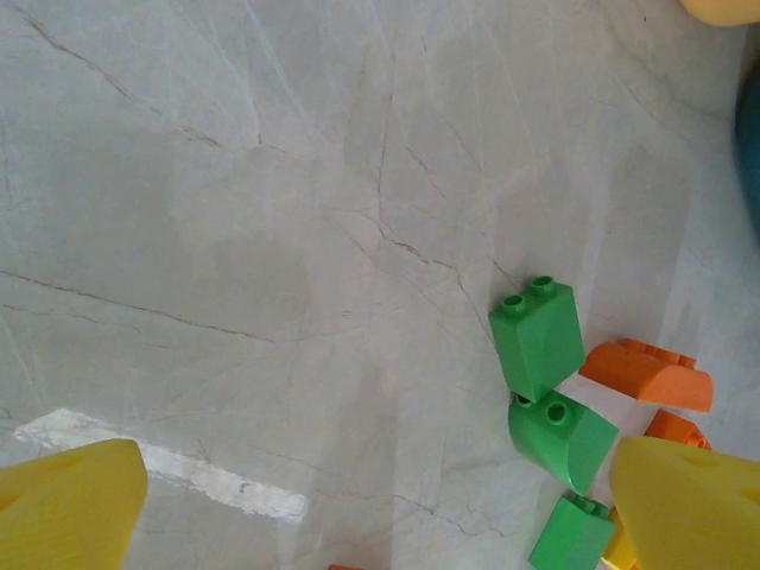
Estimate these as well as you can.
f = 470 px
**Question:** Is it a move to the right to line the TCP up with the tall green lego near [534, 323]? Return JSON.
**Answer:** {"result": true}

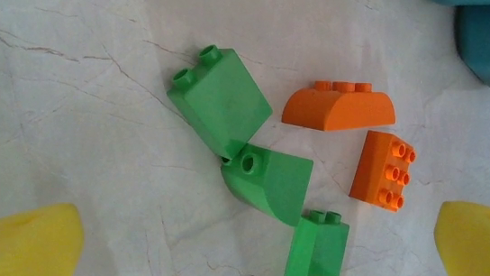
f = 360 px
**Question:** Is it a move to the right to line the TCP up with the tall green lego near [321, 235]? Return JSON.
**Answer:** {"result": true}

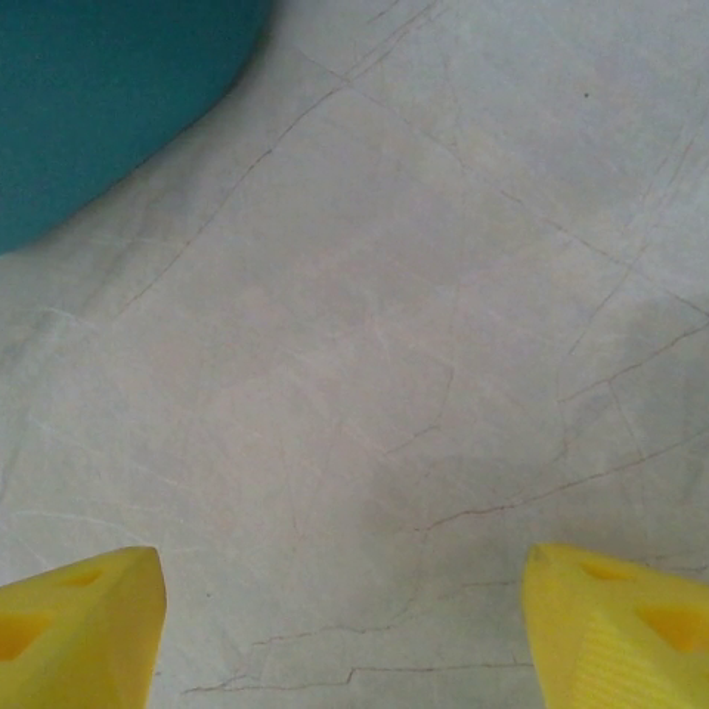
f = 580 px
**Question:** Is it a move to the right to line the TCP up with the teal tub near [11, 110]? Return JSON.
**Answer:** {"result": false}

